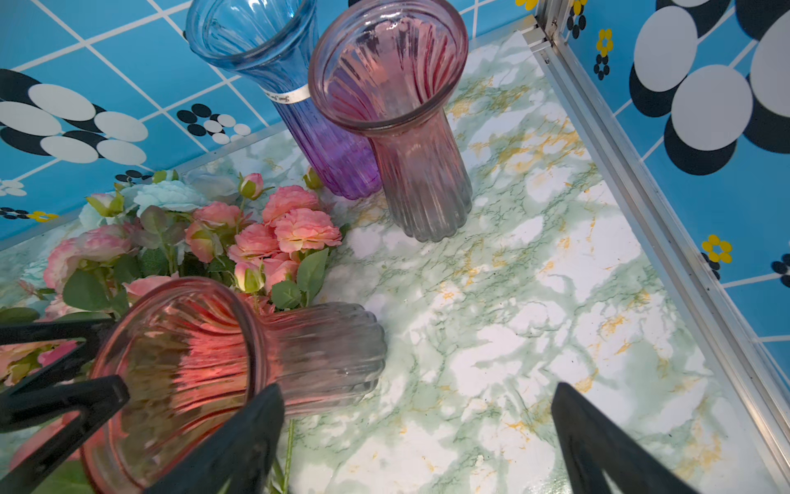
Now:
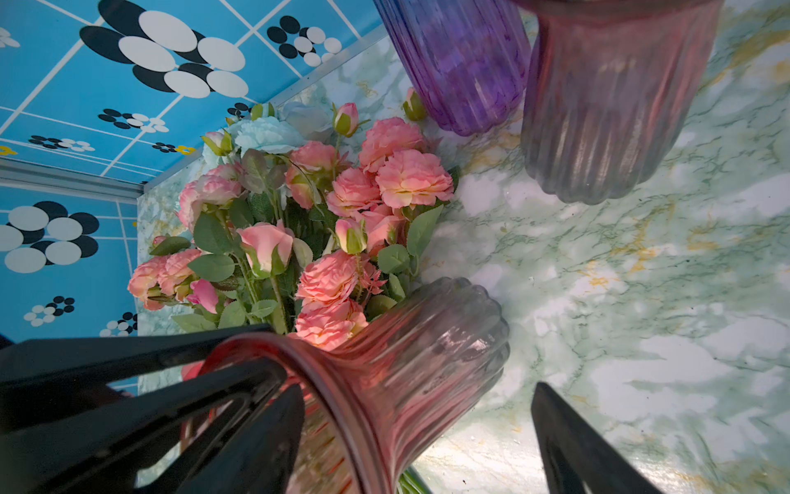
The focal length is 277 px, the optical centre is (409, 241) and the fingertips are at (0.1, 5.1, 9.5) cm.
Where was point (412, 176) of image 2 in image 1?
[302, 226]
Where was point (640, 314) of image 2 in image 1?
[474, 313]
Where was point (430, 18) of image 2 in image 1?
[318, 123]
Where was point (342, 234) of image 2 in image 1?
[240, 274]
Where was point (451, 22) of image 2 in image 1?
[335, 127]
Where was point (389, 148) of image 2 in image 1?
[287, 207]
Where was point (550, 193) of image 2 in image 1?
[411, 236]
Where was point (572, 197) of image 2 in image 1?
[422, 237]
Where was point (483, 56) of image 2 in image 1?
[360, 149]
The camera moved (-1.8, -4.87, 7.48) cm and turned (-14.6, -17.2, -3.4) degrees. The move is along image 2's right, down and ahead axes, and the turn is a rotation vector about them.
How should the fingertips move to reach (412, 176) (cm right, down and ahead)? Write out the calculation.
In image 1: (302, 226)
Lens distortion: small, but non-square pixels can throw off triangulation
Depth by eye: about 24.8 cm
Right of the camera: about 0.3 cm
Down from the camera: about -5.5 cm
From the fingertips = (right, down, depth) - fingertips = (0.3, -5.5, 24.8) - (0.1, 5.1, 9.5) = (0.2, -10.6, 15.3) cm
If I closed now, would that point be between the fingertips? no
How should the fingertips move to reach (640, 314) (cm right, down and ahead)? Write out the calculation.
In image 1: (474, 313)
Lens distortion: small
With the camera's turn undone = (474, 313) rotated by (14.6, 17.2, 3.4) degrees = (565, 251)
Shift in x = 565 - 640 = -75 px
Pixels from centre = 565 - 409 = 156 px
Depth = (focal length * move right - pixels from centre * move ahead) / shift = (277 * (-1.8) - 156 * 7.48) / (-75) = (-498.6 - 1166.88) / (-75) = -1665.48 / (-75) = 22.2 cm
Right of the camera: about 18.5 cm
Down from the camera: about 5.5 cm
From the fingertips = (right, down, depth) - fingertips = (18.5, 5.5, 22.2) - (0.1, 5.1, 9.5) = (18.4, 0.4, 12.7) cm
If I closed now, would that point be between the fingertips? no
